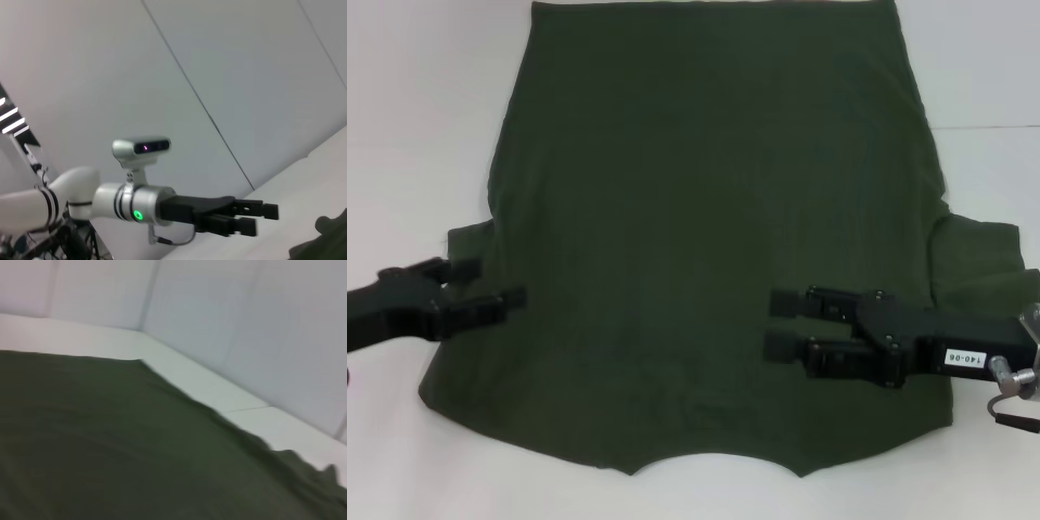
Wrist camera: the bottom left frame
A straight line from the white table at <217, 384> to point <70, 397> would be 50.9cm long.
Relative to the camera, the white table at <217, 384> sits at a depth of 96.4cm.
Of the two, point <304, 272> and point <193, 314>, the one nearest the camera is point <304, 272>.
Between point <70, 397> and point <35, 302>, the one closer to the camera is point <70, 397>.
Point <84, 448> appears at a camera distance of 43.4cm.
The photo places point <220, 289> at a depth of 107.0cm.
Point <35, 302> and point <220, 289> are 56.2cm apart.
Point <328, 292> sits 86.3cm from the camera.
